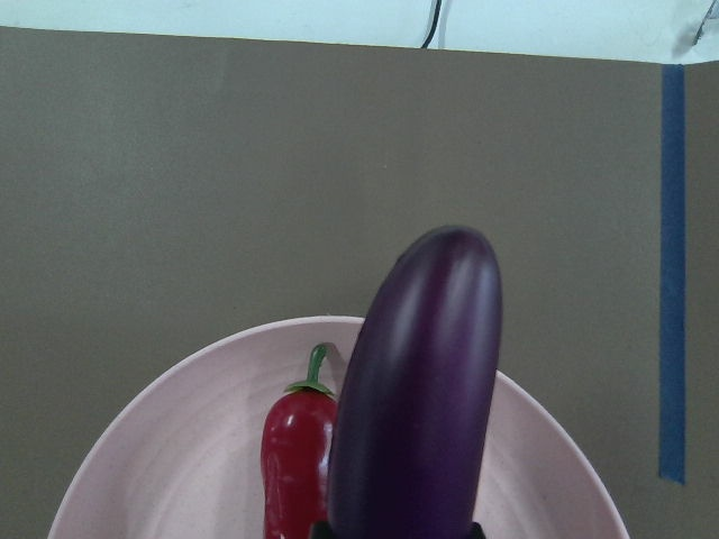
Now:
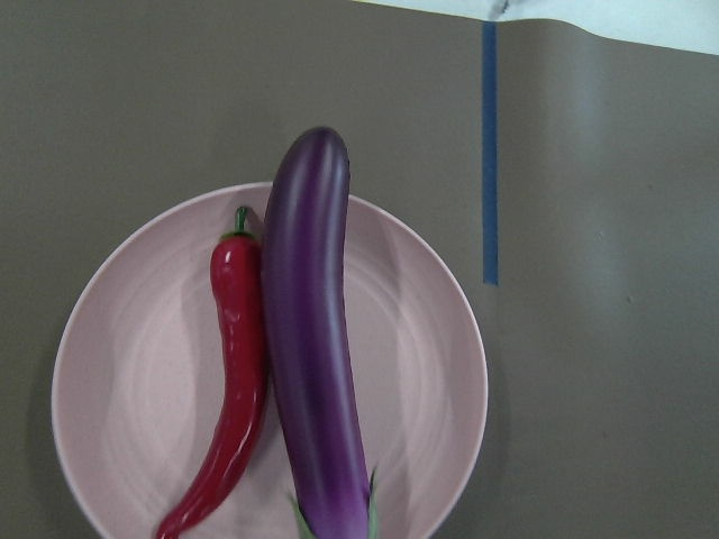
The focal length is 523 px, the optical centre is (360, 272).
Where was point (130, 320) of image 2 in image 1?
[150, 489]
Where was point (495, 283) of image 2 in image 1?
[680, 480]
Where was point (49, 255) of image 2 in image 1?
[85, 387]
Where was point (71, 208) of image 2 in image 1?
[114, 330]
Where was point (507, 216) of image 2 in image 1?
[703, 368]
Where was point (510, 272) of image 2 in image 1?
[707, 462]
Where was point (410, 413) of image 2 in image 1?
out of view
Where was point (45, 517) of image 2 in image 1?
out of view
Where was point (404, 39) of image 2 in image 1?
[545, 103]
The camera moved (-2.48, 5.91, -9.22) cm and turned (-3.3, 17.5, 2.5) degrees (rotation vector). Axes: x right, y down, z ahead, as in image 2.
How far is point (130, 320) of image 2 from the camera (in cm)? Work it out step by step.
Match in image 1: (150, 489)
Lens distortion: small
Without the rotation = (150, 489) rotated by (3.3, -17.5, -2.5) degrees = (-48, 506)
Disparity in y = 506 − 320 = 186 px
Pixels from centre = 506 − 272 = 234 px
Depth = (focal length × move down − pixels from centre × move ahead) ÷ disparity = (523 × 5.91 − 234 × (-9.22)) ÷ 186 = (3090.93 − (-2157.48)) ÷ 186 = 5248.41 ÷ 186 = 28.2 cm
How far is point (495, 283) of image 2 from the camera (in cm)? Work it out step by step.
Match in image 1: (680, 480)
Lens distortion: small
Without the rotation = (680, 480) rotated by (3.3, -17.5, -2.5) degrees = (493, 414)
Disparity in y = 414 − 283 = 131 px
Pixels from centre = 414 − 272 = 142 px
Depth = (focal length × move down − pixels from centre × move ahead) ÷ disparity = (523 × 5.91 − 142 × (-9.22)) ÷ 131 = (3090.93 − (-1309.24)) ÷ 131 = 4400.17 ÷ 131 = 33.6 cm
